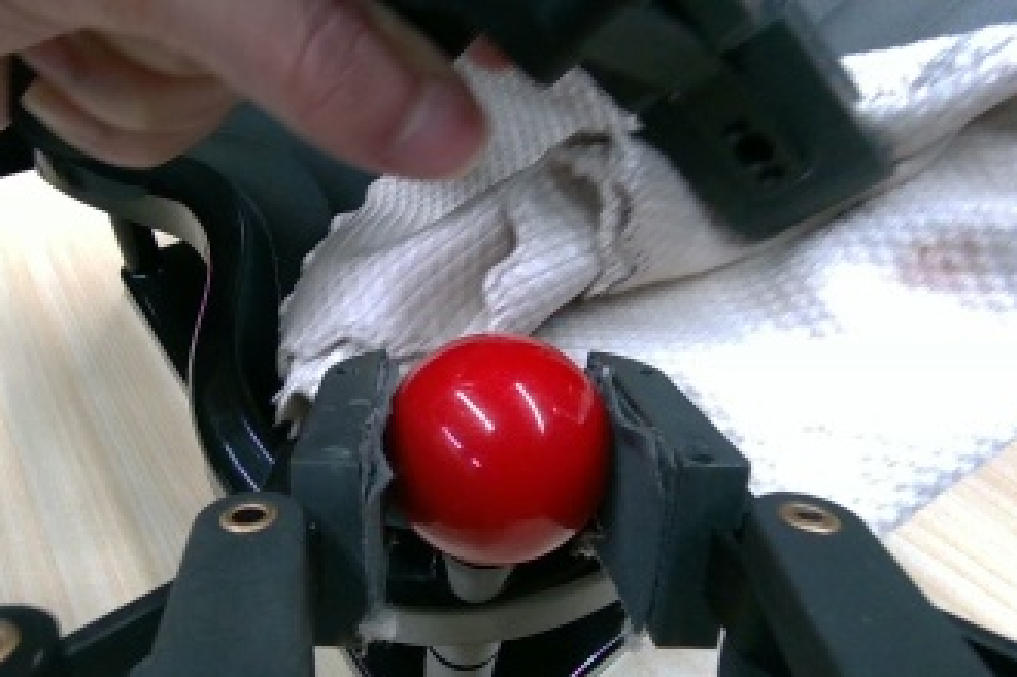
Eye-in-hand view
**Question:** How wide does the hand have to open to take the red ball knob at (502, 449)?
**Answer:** About 1.0 in

